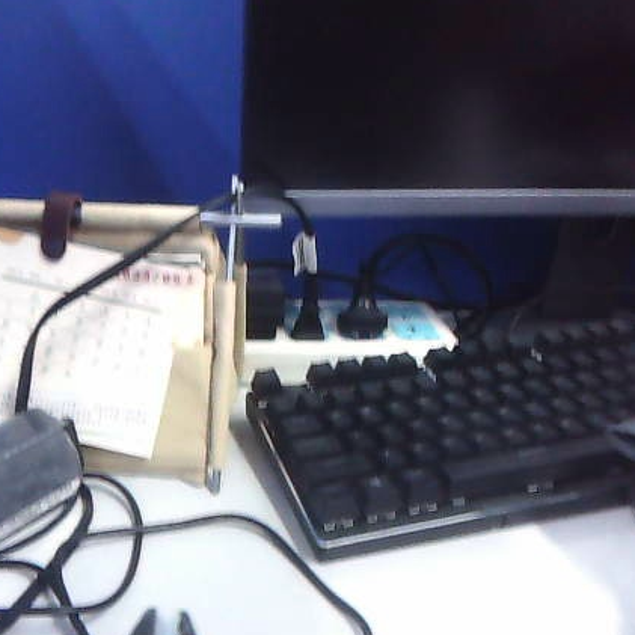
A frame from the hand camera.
> Measuring x from the photo's centre, increasing to the right, is the beige stand near (187, 409)'s horizontal error positive or negative?
Negative.
> Turned upside down by a half turn, would the image show the beige stand near (187, 409) in its left half?
No.
